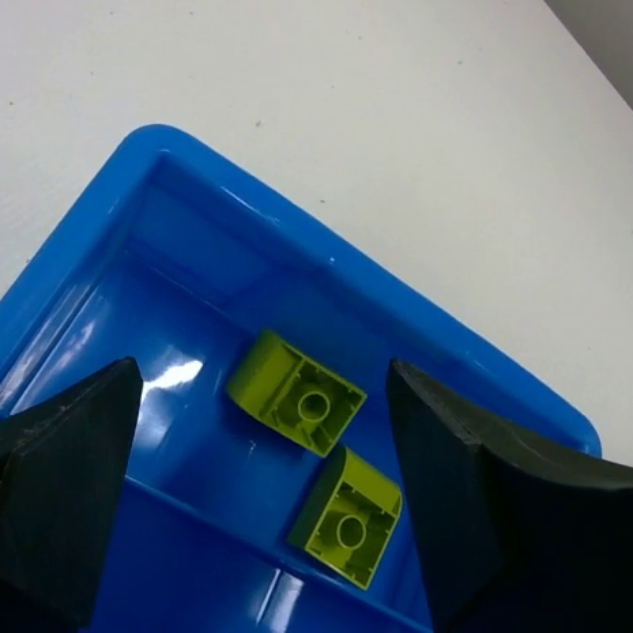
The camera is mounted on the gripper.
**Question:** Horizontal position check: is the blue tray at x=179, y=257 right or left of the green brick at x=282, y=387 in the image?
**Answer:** left

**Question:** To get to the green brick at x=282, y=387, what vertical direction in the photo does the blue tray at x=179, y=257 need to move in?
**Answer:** down

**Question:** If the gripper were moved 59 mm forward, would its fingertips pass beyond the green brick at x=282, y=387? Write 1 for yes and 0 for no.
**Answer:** 1

